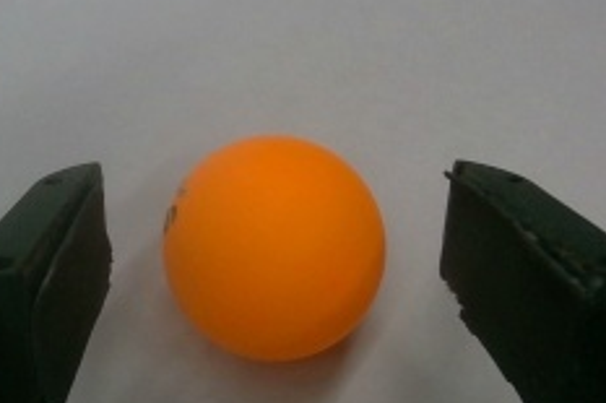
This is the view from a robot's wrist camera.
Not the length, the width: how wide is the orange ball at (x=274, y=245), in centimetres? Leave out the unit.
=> 4
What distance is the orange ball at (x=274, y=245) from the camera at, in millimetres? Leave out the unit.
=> 87
